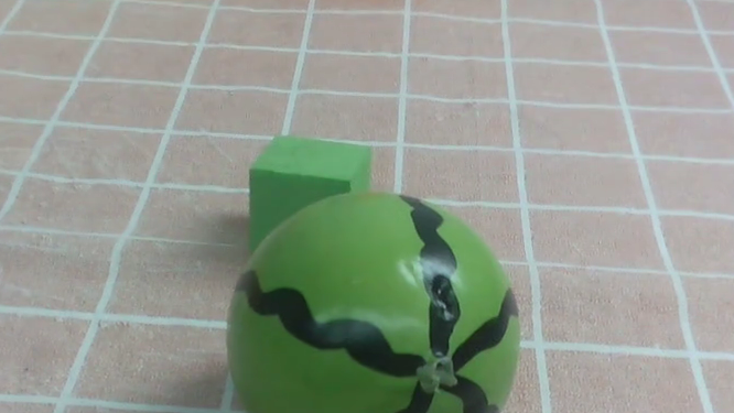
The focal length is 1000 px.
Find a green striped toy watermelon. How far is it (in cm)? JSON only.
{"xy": [373, 314], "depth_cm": 20.1}
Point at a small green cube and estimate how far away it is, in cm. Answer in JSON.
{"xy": [303, 171], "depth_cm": 27.5}
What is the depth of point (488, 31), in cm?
43.1
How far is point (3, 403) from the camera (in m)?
0.268
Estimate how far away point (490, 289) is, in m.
0.210
